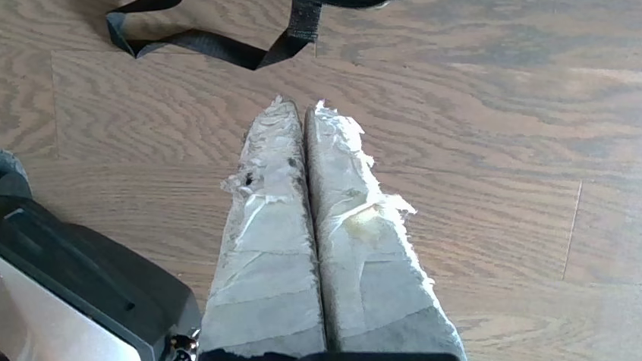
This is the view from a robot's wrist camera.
### For this image, is the camera closer to pixel (x=97, y=321) or not, when compared with pixel (x=264, y=57)? Answer in JSON.
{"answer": true}

### For this image, is the camera closer to pixel (x=332, y=80) or not, when compared with pixel (x=469, y=323)? Answer in JSON.
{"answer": true}

### For this image, is the camera closer to pixel (x=11, y=174) or not, when compared with pixel (x=601, y=299)? Answer in JSON.
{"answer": true}

